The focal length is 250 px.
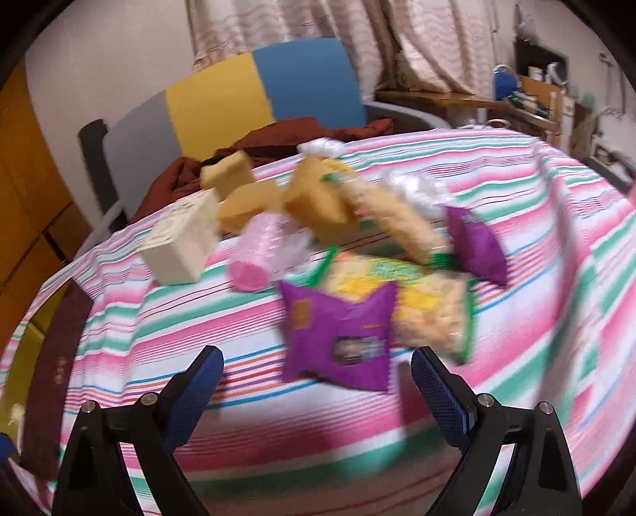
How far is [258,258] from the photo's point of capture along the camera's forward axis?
0.169 metres

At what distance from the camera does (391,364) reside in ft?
0.405

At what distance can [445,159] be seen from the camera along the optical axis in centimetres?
29.5

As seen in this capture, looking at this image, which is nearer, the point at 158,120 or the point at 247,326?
the point at 247,326

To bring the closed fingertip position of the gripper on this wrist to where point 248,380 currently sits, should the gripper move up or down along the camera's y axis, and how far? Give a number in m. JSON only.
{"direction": "down", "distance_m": 0.024}

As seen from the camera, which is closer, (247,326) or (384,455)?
(384,455)

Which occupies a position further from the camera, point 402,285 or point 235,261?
point 235,261

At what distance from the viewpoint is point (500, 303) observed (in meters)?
0.130

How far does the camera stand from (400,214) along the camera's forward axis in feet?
0.491

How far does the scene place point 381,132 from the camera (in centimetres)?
52.6

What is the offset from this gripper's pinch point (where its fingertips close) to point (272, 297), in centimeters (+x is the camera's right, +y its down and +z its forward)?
(-3.4, -2.2, 4.8)

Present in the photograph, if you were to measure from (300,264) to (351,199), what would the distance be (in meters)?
0.066

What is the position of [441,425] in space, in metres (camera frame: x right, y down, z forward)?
(0.048, 0.056, 0.072)

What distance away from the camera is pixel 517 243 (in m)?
0.161

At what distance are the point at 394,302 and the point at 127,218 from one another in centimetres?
117.3

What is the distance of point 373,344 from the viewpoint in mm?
107

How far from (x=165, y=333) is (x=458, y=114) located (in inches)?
44.63

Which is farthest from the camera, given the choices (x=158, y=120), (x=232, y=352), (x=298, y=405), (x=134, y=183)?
(x=134, y=183)

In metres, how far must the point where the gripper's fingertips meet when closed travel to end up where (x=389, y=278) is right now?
0.058

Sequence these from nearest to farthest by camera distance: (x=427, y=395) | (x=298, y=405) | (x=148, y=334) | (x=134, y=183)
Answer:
(x=427, y=395) → (x=298, y=405) → (x=148, y=334) → (x=134, y=183)

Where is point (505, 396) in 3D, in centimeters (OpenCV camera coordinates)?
(10.2, 6.3, 9.1)

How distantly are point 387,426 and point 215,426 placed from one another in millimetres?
94

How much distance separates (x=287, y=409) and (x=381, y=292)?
78mm

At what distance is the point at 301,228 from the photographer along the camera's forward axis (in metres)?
0.185

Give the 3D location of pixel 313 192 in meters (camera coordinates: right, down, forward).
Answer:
(-0.002, -0.061, 0.166)

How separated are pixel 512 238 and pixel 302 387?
0.692ft

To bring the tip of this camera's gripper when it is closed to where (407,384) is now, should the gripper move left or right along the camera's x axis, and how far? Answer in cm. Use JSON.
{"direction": "right", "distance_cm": 4.6}
